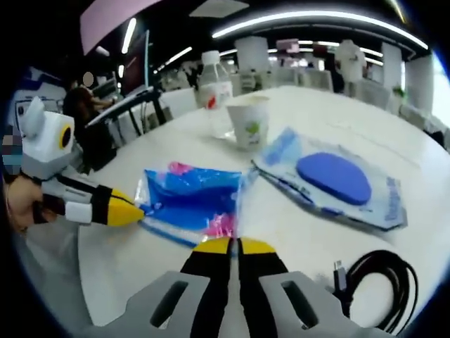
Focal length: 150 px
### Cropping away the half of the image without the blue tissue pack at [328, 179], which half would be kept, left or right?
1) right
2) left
1)

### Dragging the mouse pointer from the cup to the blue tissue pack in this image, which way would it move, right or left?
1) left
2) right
2)

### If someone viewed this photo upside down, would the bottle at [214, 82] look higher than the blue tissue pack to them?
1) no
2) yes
1)

